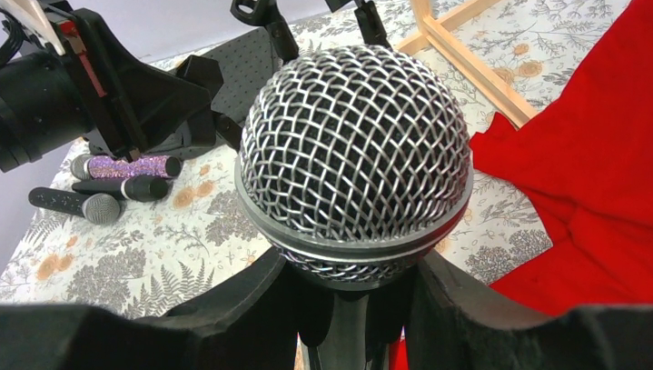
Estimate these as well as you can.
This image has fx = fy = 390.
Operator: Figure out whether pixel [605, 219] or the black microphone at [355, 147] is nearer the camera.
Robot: the black microphone at [355, 147]
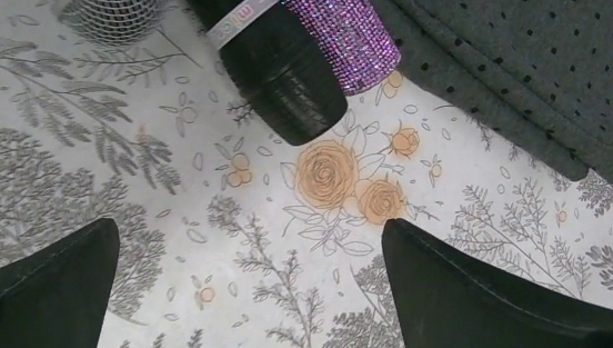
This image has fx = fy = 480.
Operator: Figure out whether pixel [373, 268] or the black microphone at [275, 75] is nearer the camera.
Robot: the black microphone at [275, 75]
